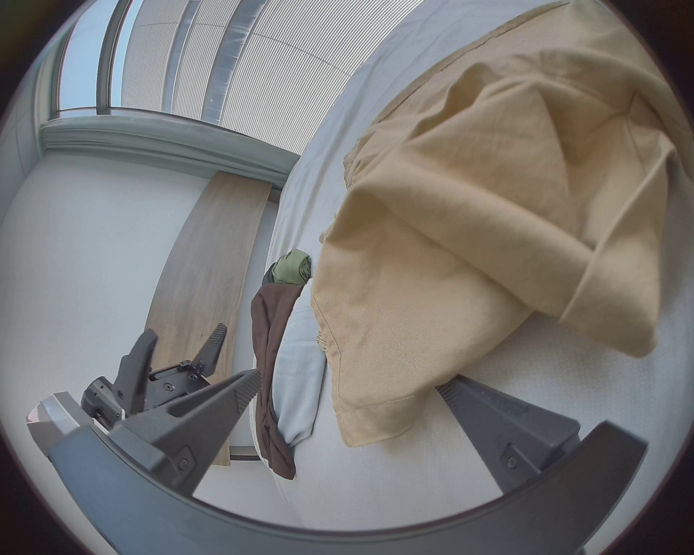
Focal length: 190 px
Input: The spot at pixel x=291, y=132 to the spot at pixel x=431, y=441, how far?
1: 291.1 cm
2: 129.0 cm
3: 193.8 cm
4: 437.3 cm
Output: 2
Input: what depth is the spot at pixel x=431, y=441 at
1: 14.6 cm
2: 22.4 cm
3: 9.5 cm
4: 6.2 cm
Output: 3
Input: The spot at pixel x=200, y=156 to the spot at pixel x=211, y=143, how far?
1: 26.1 cm
2: 3.4 cm
3: 6.7 cm
4: 13.2 cm
Output: 4
Input: depth of the spot at pixel x=241, y=122
1: 150.7 cm
2: 77.3 cm
3: 293.7 cm
Output: 2
Input: Find the depth of the spot at pixel x=200, y=156.
1: 82.2 cm
2: 45.8 cm
Output: 1
Input: Checking: how far is the spot at pixel x=291, y=132 from my camera right now?
1: 177.6 cm
2: 125.6 cm
3: 88.8 cm
4: 251.1 cm
Output: 3
Input: distance camera the spot at pixel x=393, y=115
1: 11.1 cm
2: 20.7 cm
Output: 2
Input: Which is closer: the spot at pixel x=341, y=315, the spot at pixel x=211, y=143?
1: the spot at pixel x=341, y=315
2: the spot at pixel x=211, y=143
Output: 1
